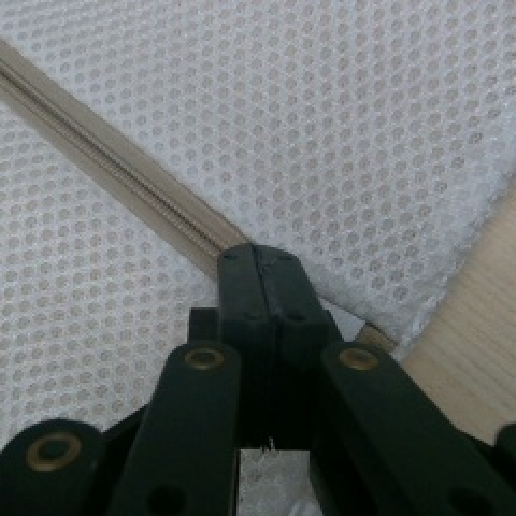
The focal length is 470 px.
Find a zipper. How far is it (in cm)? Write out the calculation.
Location: (82, 138)
Edge pixels: (49, 141), (81, 103)
Span in pixels = sqrt((81 - 49)**2 + (141 - 103)**2) = 50 px
Actual span ~ 1.4 cm
Depth = focal length * actual span / span in pixels = 470 * 1.4 / 50 = 13.2 cm
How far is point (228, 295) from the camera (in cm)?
8.1
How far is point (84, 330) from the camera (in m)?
0.120
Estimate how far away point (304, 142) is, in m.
0.116
